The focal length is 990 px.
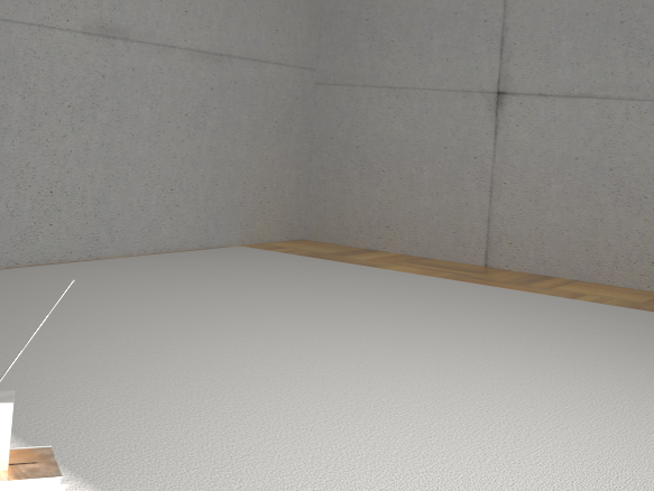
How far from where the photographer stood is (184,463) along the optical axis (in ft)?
7.89

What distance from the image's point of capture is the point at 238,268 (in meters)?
5.44

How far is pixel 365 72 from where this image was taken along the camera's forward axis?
21.7 ft

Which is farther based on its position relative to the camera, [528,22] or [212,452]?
[528,22]

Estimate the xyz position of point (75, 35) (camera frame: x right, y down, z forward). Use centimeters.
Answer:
(-129, -107, 506)

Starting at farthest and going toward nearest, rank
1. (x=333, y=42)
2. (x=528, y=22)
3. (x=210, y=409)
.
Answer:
(x=333, y=42) > (x=528, y=22) > (x=210, y=409)

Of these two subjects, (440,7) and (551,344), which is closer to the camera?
(551,344)

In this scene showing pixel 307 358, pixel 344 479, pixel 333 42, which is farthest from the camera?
pixel 333 42

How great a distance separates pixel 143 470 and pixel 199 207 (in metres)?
3.78

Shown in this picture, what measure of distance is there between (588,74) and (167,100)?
97.4 inches

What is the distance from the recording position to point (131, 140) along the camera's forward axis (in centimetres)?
550

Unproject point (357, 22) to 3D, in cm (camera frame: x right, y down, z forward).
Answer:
(20, -151, 663)

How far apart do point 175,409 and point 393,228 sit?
389 centimetres

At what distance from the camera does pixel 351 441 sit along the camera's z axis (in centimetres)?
264

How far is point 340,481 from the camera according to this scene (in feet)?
7.70

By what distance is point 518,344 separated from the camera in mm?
3957

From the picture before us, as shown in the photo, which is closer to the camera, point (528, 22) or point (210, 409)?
point (210, 409)

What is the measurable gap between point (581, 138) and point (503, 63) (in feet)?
2.29

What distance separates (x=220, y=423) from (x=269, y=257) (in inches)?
128

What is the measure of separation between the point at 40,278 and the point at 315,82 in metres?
2.77

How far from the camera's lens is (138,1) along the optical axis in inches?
212

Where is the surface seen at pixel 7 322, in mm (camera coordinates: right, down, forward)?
(-1160, 270, 3761)

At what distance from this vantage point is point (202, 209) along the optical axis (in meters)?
6.07
